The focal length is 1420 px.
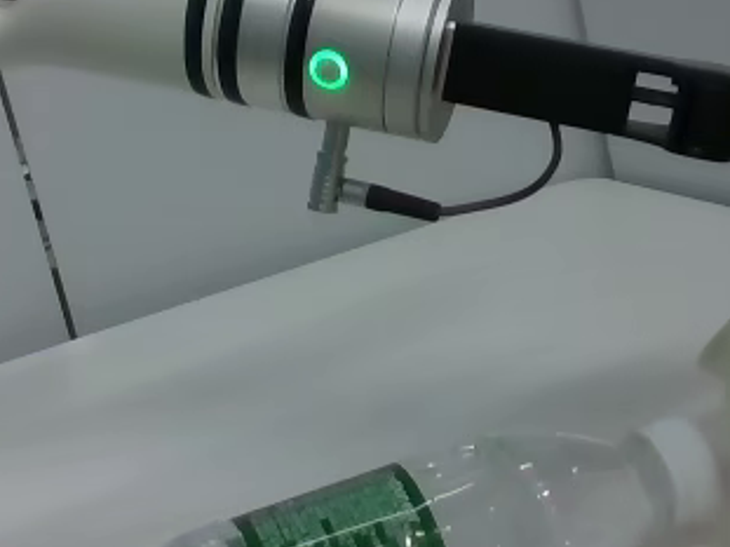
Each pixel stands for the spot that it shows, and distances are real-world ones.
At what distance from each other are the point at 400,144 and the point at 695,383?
355mm

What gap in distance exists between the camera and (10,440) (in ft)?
2.305

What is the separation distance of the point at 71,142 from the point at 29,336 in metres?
0.121

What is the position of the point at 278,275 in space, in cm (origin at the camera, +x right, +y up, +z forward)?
(-5.4, -0.1, 87.9)

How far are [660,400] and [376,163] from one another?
361mm

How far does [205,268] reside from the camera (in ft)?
2.910

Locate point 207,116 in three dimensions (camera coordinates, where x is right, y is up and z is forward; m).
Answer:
(-0.096, 0.096, 0.864)

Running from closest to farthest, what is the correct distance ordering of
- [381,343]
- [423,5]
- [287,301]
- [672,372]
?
[423,5] → [672,372] → [381,343] → [287,301]

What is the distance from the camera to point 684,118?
423 millimetres

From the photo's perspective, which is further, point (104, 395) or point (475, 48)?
point (104, 395)

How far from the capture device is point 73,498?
0.616 m

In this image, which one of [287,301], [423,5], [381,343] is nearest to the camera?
[423,5]

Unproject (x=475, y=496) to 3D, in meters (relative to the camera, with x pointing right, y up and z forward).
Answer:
(0.033, -0.066, 0.429)

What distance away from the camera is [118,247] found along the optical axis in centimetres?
86.6

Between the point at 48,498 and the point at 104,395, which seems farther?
the point at 104,395

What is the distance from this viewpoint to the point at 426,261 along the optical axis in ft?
2.751

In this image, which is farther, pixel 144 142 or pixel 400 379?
pixel 144 142

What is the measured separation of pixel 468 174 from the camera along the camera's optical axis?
926 millimetres

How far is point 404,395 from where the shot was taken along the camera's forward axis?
2.129 feet

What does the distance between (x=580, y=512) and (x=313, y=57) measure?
6.42 inches

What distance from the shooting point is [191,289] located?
888 millimetres

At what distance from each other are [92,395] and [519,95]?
1.248ft

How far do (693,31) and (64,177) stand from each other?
1.238 ft
